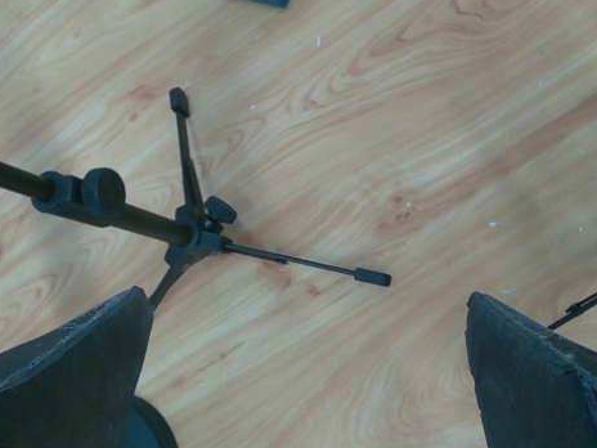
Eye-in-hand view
deeper of the surface at (97, 59) and the surface at (238, 433):
The surface at (97, 59)
distance camera to the surface at (372, 444):
32.4 cm
depth at the surface at (296, 182):
37.6 cm
closest to lens, the surface at (541, 278) or the surface at (44, 43):
The surface at (541, 278)
dist the surface at (372, 444) to the surface at (387, 394):
3.1 cm
